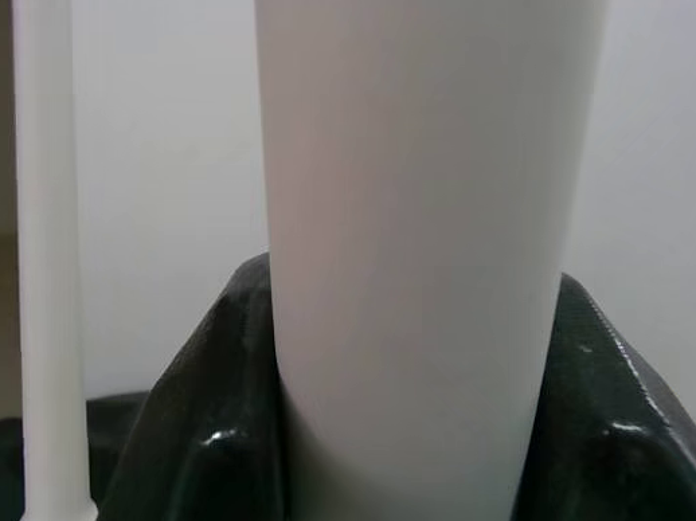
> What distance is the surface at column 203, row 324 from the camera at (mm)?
Around 67 millimetres.
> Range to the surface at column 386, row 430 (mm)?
58 millimetres.
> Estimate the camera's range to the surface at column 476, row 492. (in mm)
It's about 62 millimetres away.
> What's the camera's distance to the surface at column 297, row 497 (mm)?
The depth is 66 millimetres.
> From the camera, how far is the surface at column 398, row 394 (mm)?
Maybe 56 millimetres.
